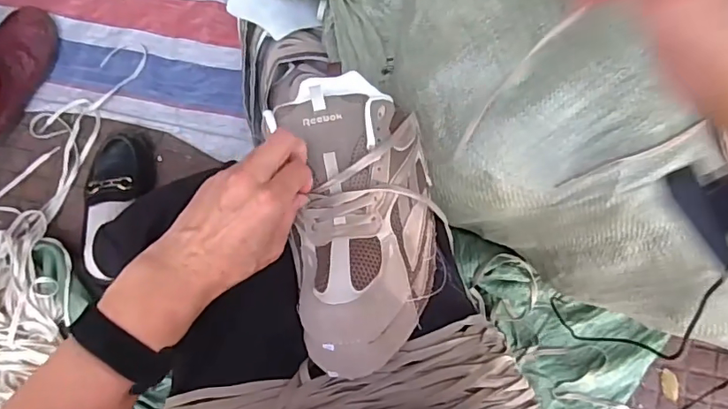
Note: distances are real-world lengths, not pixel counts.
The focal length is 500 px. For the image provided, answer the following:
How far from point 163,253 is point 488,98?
0.338 m

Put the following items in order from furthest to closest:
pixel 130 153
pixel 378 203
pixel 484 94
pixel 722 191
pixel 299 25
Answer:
pixel 130 153, pixel 299 25, pixel 484 94, pixel 378 203, pixel 722 191

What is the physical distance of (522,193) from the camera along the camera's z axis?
0.532 meters

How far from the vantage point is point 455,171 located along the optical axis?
52.6cm

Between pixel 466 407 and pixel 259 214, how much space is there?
0.229 meters

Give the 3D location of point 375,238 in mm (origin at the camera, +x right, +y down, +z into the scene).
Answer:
(10, 28, 415)

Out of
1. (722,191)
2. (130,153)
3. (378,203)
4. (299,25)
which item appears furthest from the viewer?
(130,153)

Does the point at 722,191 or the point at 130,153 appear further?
the point at 130,153

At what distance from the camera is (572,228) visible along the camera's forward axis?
0.571 metres

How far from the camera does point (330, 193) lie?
0.422 meters

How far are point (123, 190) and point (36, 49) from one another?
0.992ft

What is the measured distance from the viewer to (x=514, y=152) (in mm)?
512

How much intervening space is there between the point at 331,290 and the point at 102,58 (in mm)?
702

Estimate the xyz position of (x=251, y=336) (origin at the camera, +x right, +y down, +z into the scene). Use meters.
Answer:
(-0.091, 0.107, 0.404)

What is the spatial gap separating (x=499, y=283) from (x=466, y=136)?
33.0 cm

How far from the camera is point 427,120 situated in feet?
1.750

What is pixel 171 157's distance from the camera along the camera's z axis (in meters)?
0.847

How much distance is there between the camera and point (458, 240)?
0.739 meters

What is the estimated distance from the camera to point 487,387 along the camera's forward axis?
0.420m

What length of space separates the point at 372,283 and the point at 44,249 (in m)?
0.608

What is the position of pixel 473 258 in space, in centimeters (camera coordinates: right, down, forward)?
(15.7, 7.8, 72.6)

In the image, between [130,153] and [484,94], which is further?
[130,153]
